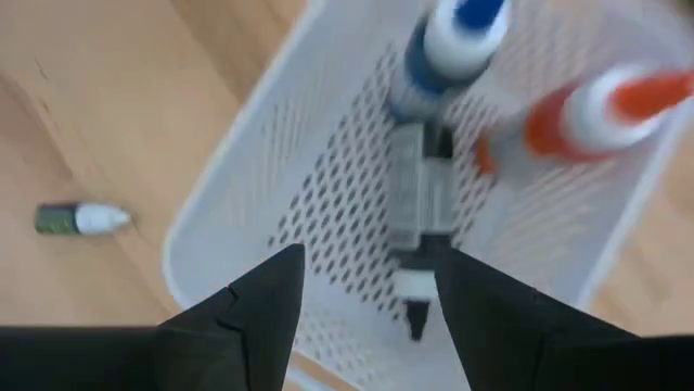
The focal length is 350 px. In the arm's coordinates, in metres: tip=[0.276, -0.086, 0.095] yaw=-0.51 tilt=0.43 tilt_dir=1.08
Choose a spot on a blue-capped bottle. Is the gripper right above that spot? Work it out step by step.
Blue-capped bottle: pixel (459, 34)
Going straight down, the gripper lands at: (362, 240)
Offset right in the picture ≈ 0.031 m
Offset up in the picture ≈ 0.078 m
Picture right, in the arm's axes = (cos(yaw), sin(yaw)) = (cos(-0.51), sin(-0.51)) = (0.873, -0.488)
Picture up, in the arm's axes = (-sin(yaw), cos(yaw)) = (0.488, 0.873)
Move = offset right × picture right + offset up × picture up = 0.031 × (0.873, -0.488) + 0.078 × (0.488, 0.873) = (0.065, 0.053) m
Target = tip + move = (0.276, -0.086) + (0.065, 0.053) = (0.341, -0.033) m
Distance to move = √(0.065² + 0.053²) = 0.084 m
Lined up (within 0.02 m)? 0.084 ≥ 0.02, so no
